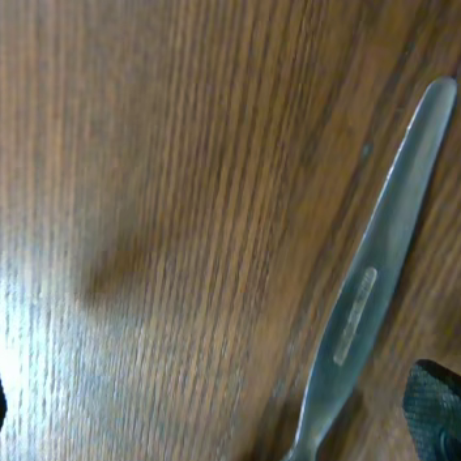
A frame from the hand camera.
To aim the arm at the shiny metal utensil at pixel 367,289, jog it 3.6 cm right and 2.1 cm up.
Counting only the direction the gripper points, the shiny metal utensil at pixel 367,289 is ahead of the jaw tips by 0.7 cm.
